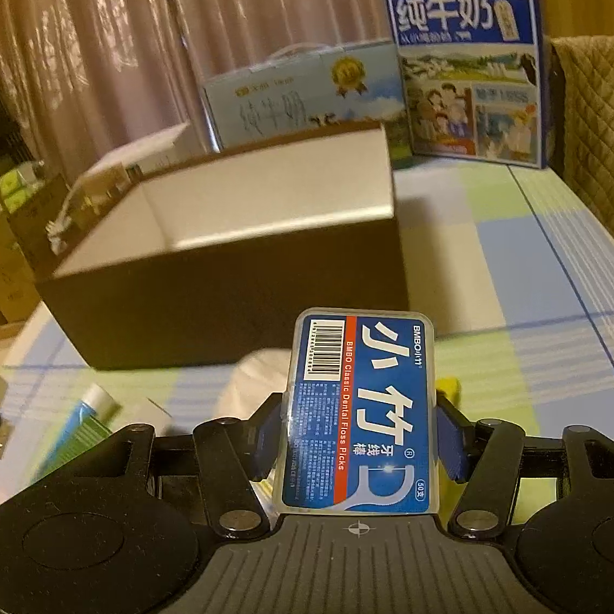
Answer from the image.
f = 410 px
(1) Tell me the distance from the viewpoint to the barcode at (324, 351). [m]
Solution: 0.135 m, roughly.
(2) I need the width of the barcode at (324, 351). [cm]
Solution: About 1.2 cm, judging by the image.
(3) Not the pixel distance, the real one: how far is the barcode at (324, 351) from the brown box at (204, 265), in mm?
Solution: That's roughly 178 mm.
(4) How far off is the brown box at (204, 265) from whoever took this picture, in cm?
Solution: Around 27.6 cm.
